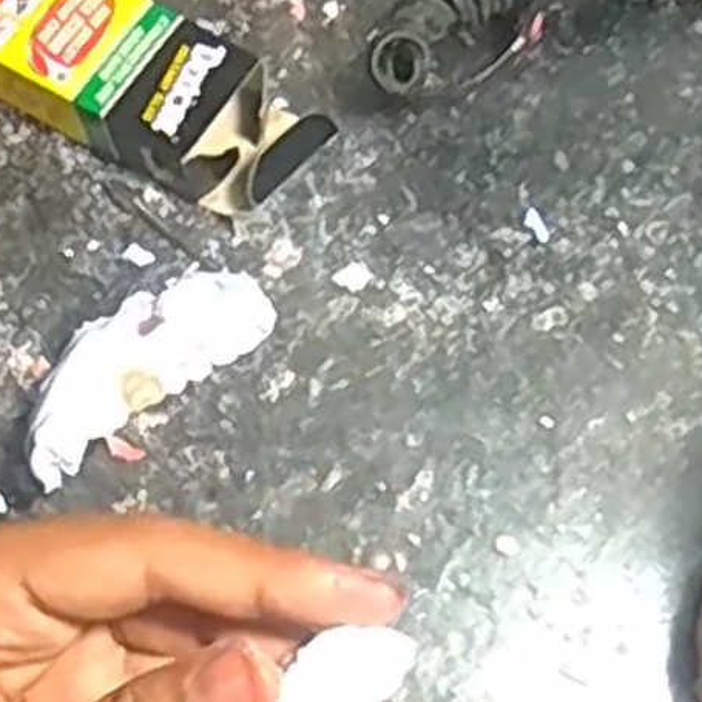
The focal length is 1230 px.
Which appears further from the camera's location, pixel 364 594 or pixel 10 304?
pixel 10 304

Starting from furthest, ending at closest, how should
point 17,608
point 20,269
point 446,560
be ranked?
point 20,269 → point 446,560 → point 17,608

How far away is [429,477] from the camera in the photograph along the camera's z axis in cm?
31.2

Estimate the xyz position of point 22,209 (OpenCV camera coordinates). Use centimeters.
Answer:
(-9.2, -4.0, 34.5)

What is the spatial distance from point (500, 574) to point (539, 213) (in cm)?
10.2

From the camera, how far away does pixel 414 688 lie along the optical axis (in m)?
0.291

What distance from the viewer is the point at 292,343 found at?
0.327m

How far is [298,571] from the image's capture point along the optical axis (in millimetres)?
238

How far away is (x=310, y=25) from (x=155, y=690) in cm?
21.5

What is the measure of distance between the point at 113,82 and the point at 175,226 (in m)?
0.042

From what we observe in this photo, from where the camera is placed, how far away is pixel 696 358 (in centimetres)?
32.4

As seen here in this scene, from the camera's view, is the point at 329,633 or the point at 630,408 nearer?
the point at 329,633

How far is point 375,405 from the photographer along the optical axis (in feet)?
1.052

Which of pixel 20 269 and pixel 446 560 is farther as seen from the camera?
pixel 20 269

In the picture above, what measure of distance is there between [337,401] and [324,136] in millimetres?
76

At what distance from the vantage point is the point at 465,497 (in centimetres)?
30.9

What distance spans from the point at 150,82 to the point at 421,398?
112 mm

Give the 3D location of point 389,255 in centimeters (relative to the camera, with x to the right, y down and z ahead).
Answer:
(1.1, -2.6, 33.8)

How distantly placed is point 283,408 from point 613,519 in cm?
8.9

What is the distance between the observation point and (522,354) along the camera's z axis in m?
0.325

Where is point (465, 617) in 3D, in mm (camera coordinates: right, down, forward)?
(28, 65, 299)

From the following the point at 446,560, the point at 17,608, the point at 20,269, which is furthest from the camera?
the point at 20,269

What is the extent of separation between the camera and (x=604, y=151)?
350 mm
